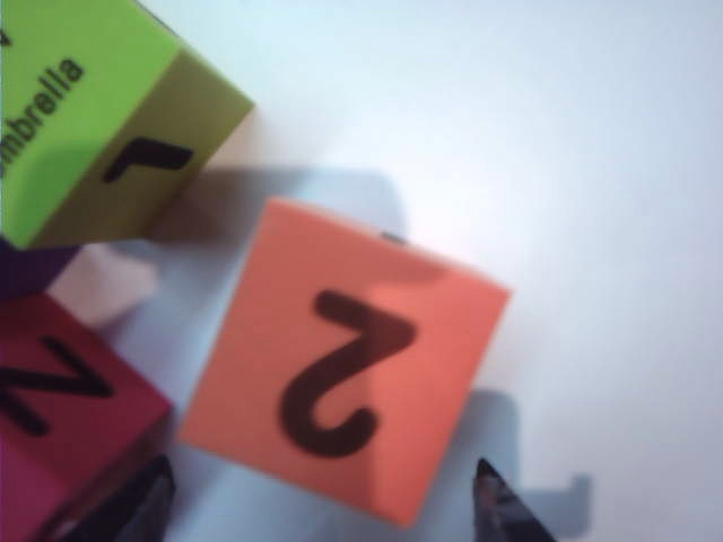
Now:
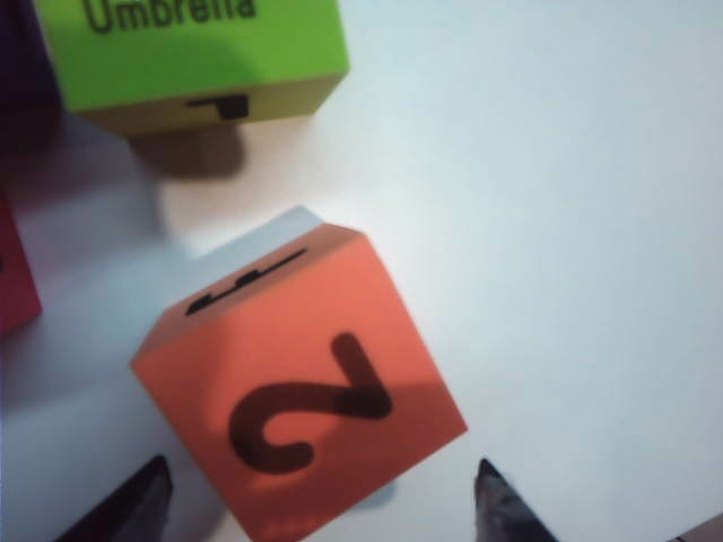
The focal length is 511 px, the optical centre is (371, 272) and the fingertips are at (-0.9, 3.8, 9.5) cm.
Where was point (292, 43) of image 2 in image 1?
[123, 67]
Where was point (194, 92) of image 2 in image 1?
[85, 167]
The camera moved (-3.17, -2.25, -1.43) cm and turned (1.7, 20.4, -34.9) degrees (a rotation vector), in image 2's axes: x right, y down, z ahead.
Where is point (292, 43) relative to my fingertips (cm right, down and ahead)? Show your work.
Match in image 1: (123, 67)
Lens distortion: small
With the camera's turn undone = (123, 67) rotated by (-1.7, -20.4, 34.9) degrees = (76, -144)
Parallax in x = 76 − 292 = -216 px
Pixels from centre = 76 − 371 = -295 px
Depth = (focal length × move right − pixels from centre × move ahead) / parallax = (511 × (-3.17) − (-295) × (-1.43)) / (-216) = (-1619.87 − 421.85) / (-216) = -2041.72 / (-216) = 9.5 cm
Right of the camera = (x − centre x) × depth / focal length = (292 − 371) × 9.5 / 511 = -1.5 cm
Down from the camera = (y − centre y) × depth / focal length = (43 − 272) × 9.5 / 511 = -4.3 cm
From the fingertips = (right, down, depth) − fingertips = (-1.5, -4.3, 9.5) − (-0.9, 3.8, 9.5) = (-0.6, -8.1, 0.0) cm
Would closing now pinch that exact spot? no
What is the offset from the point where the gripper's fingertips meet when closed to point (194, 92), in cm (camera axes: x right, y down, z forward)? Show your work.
Match in image 1: (85, 167)
Lens distortion: small
With the camera's turn undone = (85, 167) rotated by (-1.7, -20.4, 34.9) degrees = (-49, -92)
Parallax in x = -49 − 194 = -243 px
Pixels from centre = -49 − 371 = -420 px
Depth = (focal length × move right − pixels from centre × move ahead) / parallax = (511 × (-3.17) − (-420) × (-1.43)) / (-243) = (-1619.87 − 600.6) / (-243) = -2220.47 / (-243) = 9.1 cm
Right of the camera = (x − centre x) × depth / focal length = (194 − 371) × 9.1 / 511 = -3.2 cm
Down from the camera = (y − centre y) × depth / focal length = (92 − 272) × 9.1 / 511 = -3.2 cm
From the fingertips = (right, down, depth) − fingertips = (-3.2, -3.2, 9.1) − (-0.9, 3.8, 9.5) = (-2.3, -7.0, -0.4) cm
Would closing now pinch that exact spot? no
